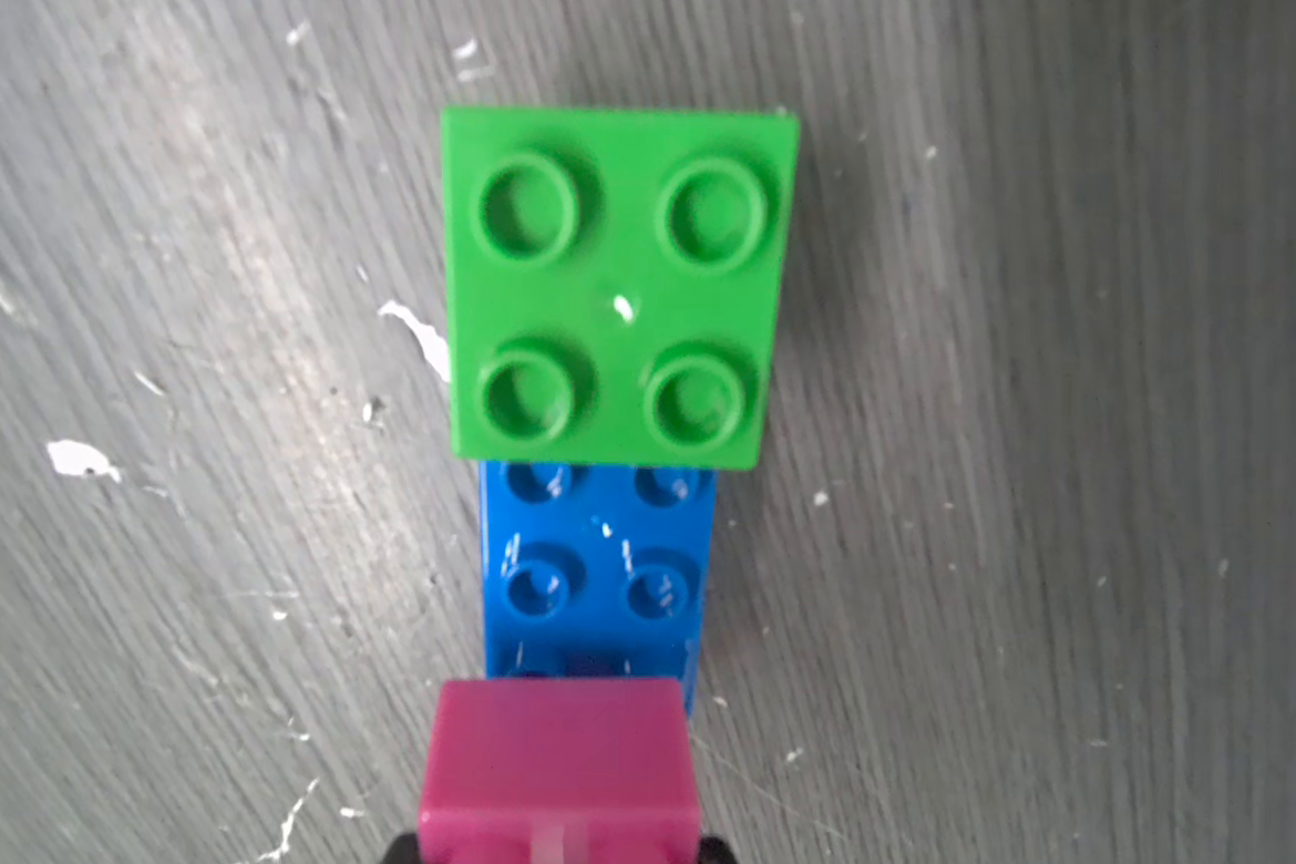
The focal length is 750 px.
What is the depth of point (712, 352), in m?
0.073
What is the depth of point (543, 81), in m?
0.098
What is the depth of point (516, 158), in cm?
6.8
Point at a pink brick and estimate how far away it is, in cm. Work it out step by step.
Position in the image: (555, 757)
Edges: (419, 847), (697, 847)
Size in the image = 697 - 419 = 278 px
True size: about 3.1 cm
Depth = focal length * true size / size in the image = 750 * 3.1 / 278 = 8.4 cm
